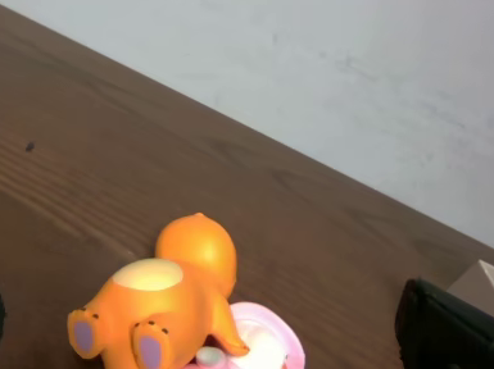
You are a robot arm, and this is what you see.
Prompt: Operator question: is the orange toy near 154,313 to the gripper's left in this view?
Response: yep

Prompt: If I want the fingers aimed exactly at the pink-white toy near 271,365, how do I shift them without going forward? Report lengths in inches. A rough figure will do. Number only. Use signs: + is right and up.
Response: [2, -6]

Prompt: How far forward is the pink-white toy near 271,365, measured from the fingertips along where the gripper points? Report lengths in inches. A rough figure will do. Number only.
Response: 3

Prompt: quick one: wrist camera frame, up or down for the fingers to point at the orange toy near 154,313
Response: down

